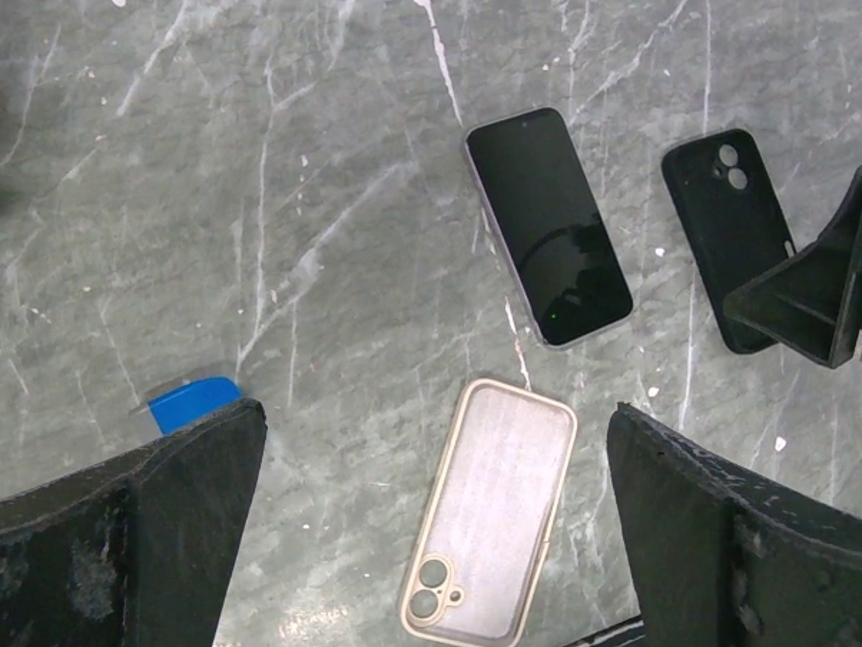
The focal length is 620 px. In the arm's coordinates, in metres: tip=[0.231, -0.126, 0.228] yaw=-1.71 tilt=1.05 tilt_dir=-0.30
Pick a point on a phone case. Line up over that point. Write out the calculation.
Phone case: at (487, 524)
Going straight down, the gripper lands at: (343, 420)
Gap right in the image ≈ 0.087 m
Gap up in the image ≈ -0.060 m
Image right, in the arm's axes = (cos(yaw), sin(yaw)) = (cos(-1.71), sin(-1.71)) = (-0.139, -0.990)
Image up, in the arm's axes = (-sin(yaw), cos(yaw)) = (0.990, -0.139)
Move = gap right * image right + gap up * image up = 0.087 * (-0.139, -0.990) + (-0.060) * (0.990, -0.139) = (-0.071, -0.078) m
Goal = tip + move = (0.231, -0.126) + (-0.071, -0.078) = (0.160, -0.204) m
Length of the move = sqrt((-0.071)^2 + (-0.078)^2) = 0.105 m
Lined up already (within 0.02 m)? 0.105 >= 0.02, so no
